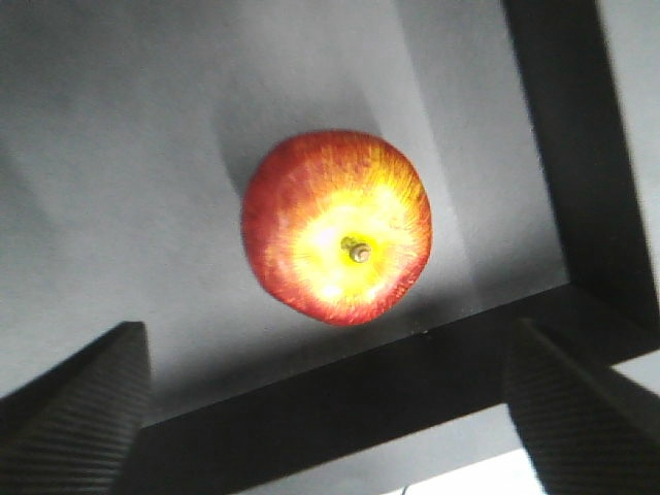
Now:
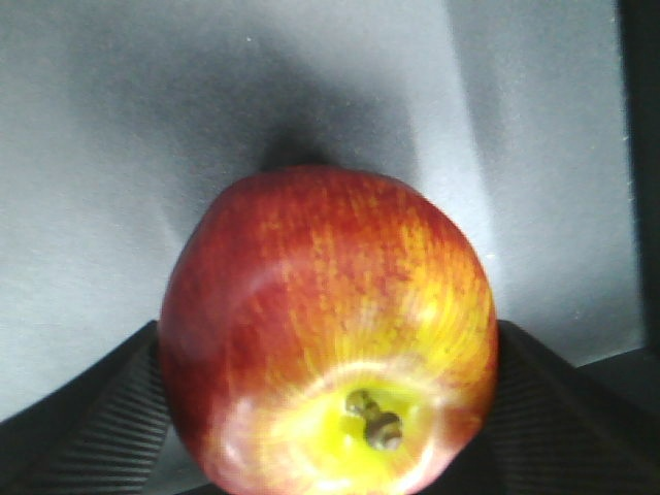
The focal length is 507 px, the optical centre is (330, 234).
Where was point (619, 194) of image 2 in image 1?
[532, 164]
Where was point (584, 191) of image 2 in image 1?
[508, 162]
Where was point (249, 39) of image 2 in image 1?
[288, 68]
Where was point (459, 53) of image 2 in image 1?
[417, 73]
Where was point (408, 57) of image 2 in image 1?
[386, 76]
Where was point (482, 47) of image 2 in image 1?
[431, 70]
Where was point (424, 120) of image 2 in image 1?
[398, 116]
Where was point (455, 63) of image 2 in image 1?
[415, 80]
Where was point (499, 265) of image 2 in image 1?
[456, 215]
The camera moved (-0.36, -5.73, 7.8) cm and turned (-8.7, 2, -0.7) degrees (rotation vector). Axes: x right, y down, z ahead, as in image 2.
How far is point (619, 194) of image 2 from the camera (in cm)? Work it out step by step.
Match in image 1: (532, 164)
Lens distortion: small
Corrected for the turn = (532, 164) rotated by (8.7, -2, 0.7) degrees = (519, 87)
Shift in y = 87 - 194 = -107 px
Pixels from centre = 87 - 234 = -147 px
Depth = (focal length · move down - pixels from centre · move ahead) / shift = (507 · (-5.73) - (-147) · 7.8) / (-107) = (-2905.11 - (-1146.6)) / (-107) = -1758.51 / (-107) = 16.4 cm
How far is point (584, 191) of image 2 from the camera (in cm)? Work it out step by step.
Match in image 1: (508, 162)
Lens distortion: small
Corrected for the turn = (508, 162) rotated by (8.7, -2, 0.7) degrees = (495, 85)
Shift in y = 85 - 191 = -106 px
Pixels from centre = 85 - 234 = -149 px
Depth = (focal length · move down - pixels from centre · move ahead) / shift = (507 · (-5.73) - (-149) · 7.8) / (-106) = (-2905.11 - (-1162.2)) / (-106) = -1742.91 / (-106) = 16.4 cm
